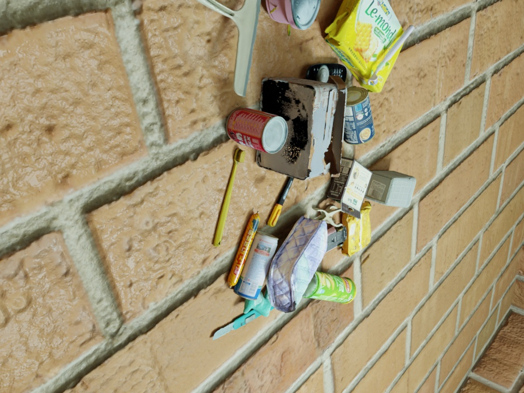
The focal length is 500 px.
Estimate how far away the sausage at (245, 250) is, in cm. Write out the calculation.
Endpoints: (257, 213), (229, 287)
Real span ≈ 15.9 cm
Span in pixels = √((257 − 229)² + (287 − 213)²) = 79 px
Depth = focal length × real span ÷ span in pixels = 500 × 15.9 ÷ 79 = 100.6 cm
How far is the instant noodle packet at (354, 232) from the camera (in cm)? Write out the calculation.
Endpoints: (367, 201), (349, 256)
Real span ≈ 15.4 cm
Span in pixels = √((367 − 349)² + (256 − 201)²) = 58 px
Depth = focal length × real span ÷ span in pixels = 500 × 15.4 ÷ 58 = 132.8 cm
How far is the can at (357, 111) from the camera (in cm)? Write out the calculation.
Endpoints: (358, 86), (358, 144)
Real span ≈ 13.0 cm
Span in pixels = 144 − 86 = 58 px
Depth = focal length × real span ÷ span in pixels = 500 × 13.0 ÷ 58 = 112.1 cm
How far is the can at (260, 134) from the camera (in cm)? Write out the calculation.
Endpoints: (226, 122), (286, 138)
Real span ≈ 11.0 cm
Span in pixels = √((286 − 226)² + (138 − 122)²) = 62 px
Depth = focal length × real span ÷ span in pixels = 500 × 11.0 ÷ 62 = 88.7 cm
